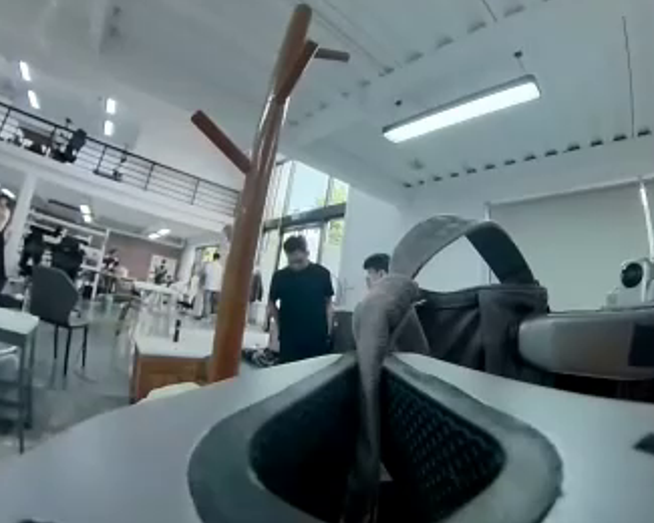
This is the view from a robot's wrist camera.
(1) Say how far the spot at (117,25) is from the post at (256,194). Tell me briefly.
Solution: Estimated: 2.53m.
(2) Say how far the spot at (532,186) is from the spot at (606,214). Tell me briefly.
Solution: Estimated: 0.87m.
(3) Say how far the spot at (314,109) is from the spot at (91,218). Tell me briefly.
Solution: Estimated: 4.66m.
(4) Say how far the spot at (379,115) is from the spot at (596,69). Tell me briefly.
Solution: Estimated: 1.79m.
(5) What is the distance between the camera and the spot at (117,25)? Tell me briefly.
Solution: 1.62m.
